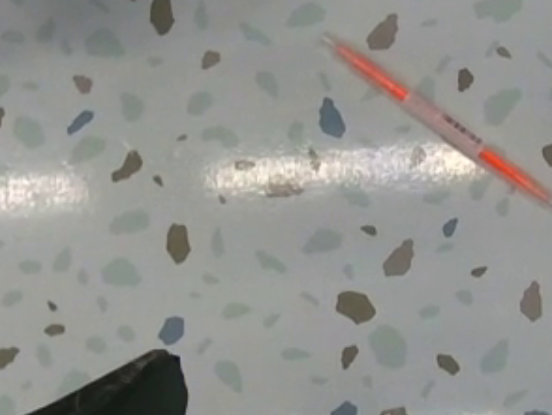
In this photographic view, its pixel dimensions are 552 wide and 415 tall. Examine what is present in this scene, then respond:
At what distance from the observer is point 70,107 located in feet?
1.344

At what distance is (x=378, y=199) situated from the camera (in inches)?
15.35

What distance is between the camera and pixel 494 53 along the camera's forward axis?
38.9cm

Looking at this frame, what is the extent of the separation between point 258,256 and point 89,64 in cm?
13.2

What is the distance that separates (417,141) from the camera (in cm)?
39.0

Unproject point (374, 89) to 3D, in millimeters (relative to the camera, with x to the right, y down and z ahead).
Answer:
(53, -62, 394)

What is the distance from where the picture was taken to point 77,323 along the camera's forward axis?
1.317ft

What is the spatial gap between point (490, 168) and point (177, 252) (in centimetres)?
17.1

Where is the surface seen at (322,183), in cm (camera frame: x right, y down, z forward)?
(2.5, -1.3, 39.3)

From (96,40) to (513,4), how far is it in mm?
220

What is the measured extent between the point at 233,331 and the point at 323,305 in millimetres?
49

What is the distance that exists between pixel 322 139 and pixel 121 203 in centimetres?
11.0

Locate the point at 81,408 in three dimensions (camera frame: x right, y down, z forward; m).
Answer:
(-0.028, 0.029, 0.109)

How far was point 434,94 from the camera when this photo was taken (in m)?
0.391

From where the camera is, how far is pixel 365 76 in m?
0.394

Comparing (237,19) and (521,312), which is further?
(237,19)

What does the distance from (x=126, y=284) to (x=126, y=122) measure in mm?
84

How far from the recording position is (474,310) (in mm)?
380

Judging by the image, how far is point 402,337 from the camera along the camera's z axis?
0.383 meters
